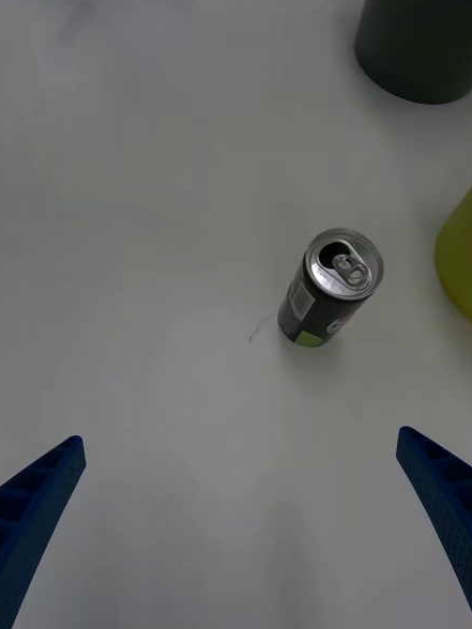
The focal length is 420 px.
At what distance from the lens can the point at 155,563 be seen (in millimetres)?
273

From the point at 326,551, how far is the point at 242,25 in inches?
21.48

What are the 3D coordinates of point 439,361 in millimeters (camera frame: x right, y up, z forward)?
(176, -40, 361)

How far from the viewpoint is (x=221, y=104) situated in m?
0.44

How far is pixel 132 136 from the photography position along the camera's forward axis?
403mm

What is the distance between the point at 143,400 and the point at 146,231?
147 millimetres

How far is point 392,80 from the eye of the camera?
469 millimetres

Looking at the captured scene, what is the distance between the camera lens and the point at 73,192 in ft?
1.21

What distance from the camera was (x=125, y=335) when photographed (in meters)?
0.33

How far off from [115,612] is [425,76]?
55.9cm

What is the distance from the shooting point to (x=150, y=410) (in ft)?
1.02

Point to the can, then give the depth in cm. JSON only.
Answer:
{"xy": [330, 289], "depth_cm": 26.5}

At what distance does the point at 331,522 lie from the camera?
11.83 inches

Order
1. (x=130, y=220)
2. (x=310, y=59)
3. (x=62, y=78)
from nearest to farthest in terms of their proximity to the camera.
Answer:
(x=130, y=220)
(x=62, y=78)
(x=310, y=59)

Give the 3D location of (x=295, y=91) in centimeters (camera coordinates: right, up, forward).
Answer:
(6.6, 24.4, 46.3)

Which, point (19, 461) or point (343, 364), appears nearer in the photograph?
point (19, 461)

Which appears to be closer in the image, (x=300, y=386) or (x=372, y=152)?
(x=300, y=386)

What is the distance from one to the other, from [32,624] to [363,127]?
1.685 ft
